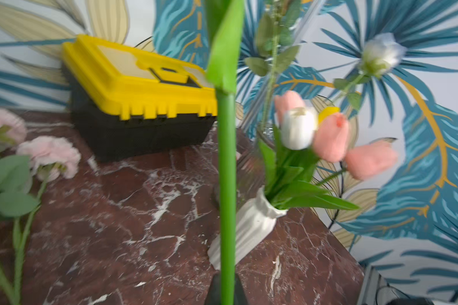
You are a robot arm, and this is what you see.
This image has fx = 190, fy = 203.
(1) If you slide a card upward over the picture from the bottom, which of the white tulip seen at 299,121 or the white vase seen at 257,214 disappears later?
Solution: the white tulip
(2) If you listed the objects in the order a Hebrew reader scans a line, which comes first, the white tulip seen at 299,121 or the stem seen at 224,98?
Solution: the white tulip
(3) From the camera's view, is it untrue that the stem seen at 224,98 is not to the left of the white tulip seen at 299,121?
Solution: yes
